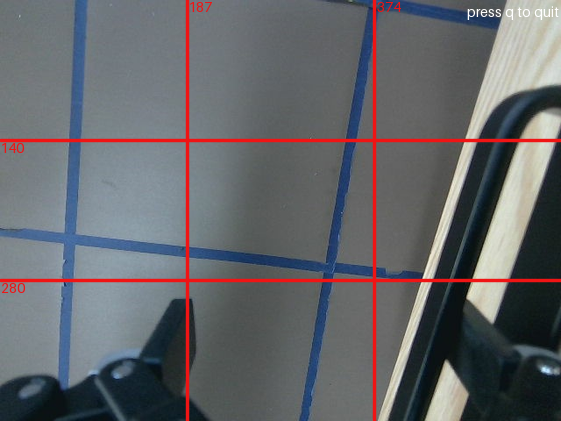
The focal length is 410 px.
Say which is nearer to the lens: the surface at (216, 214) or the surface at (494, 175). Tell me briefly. The surface at (494, 175) is nearer.
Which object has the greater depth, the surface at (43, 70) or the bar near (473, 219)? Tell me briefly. The surface at (43, 70) is more distant.
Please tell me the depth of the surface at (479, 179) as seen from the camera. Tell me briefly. Estimated at 12.4 centimeters.
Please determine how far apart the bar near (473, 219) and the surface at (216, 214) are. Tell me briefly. That's roughly 27.9 centimeters.
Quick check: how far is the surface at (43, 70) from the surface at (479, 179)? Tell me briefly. About 36.2 centimeters.
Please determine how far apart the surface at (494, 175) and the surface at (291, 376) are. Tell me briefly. About 34.4 centimeters apart.
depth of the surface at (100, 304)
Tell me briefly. Its depth is about 38.6 centimeters.
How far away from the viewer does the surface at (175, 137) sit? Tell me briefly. Depth: 36.1 centimeters.
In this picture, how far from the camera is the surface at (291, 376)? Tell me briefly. 41.0 centimeters, roughly.
